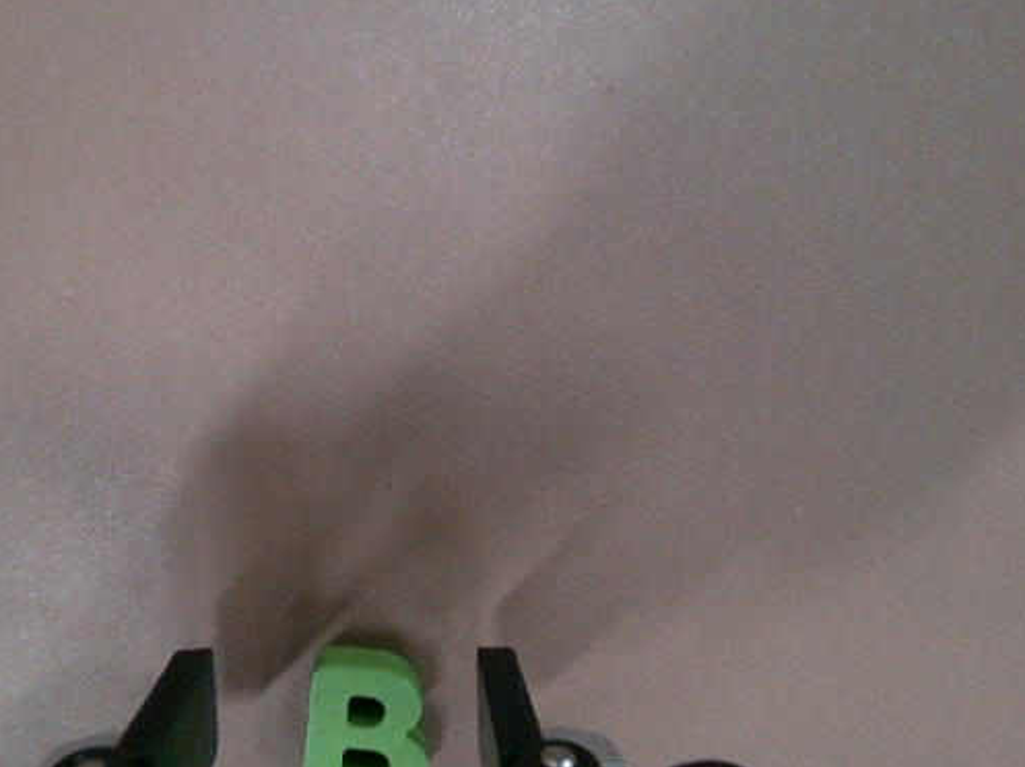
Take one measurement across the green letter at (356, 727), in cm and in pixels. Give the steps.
Real span ~ 2.3 cm
Edges: (307, 723), (420, 734)
Span in pixels = sqrt((420 - 307)**2 + (734 - 723)**2) = 114 px
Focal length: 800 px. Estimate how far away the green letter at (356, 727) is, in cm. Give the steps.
Depth = focal length * real span / span in pixels = 800 * 2.3 / 114 = 16.1 cm
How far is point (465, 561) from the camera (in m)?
0.160
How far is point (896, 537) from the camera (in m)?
0.159
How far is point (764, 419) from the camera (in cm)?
15.5
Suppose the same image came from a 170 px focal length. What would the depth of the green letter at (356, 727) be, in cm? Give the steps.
Depth = focal length * real span / span in pixels = 170 * 2.3 / 114 = 3.4 cm
